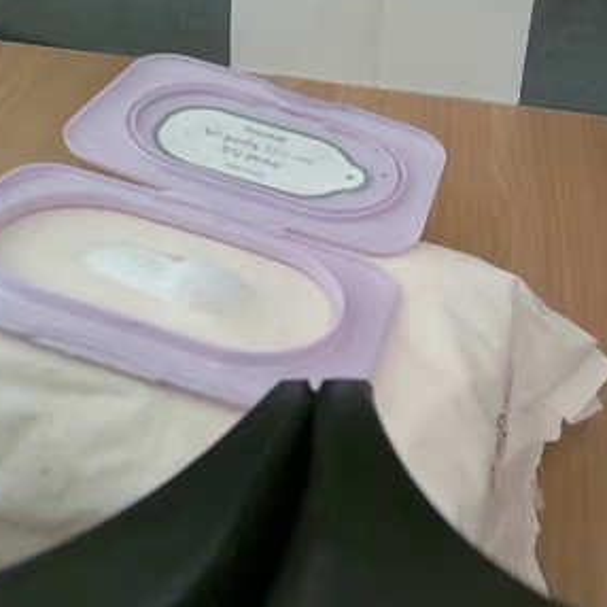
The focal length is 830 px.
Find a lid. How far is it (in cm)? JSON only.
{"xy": [347, 177], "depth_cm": 23.9}
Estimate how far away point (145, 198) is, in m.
0.219
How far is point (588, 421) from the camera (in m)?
0.271
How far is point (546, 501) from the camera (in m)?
0.245
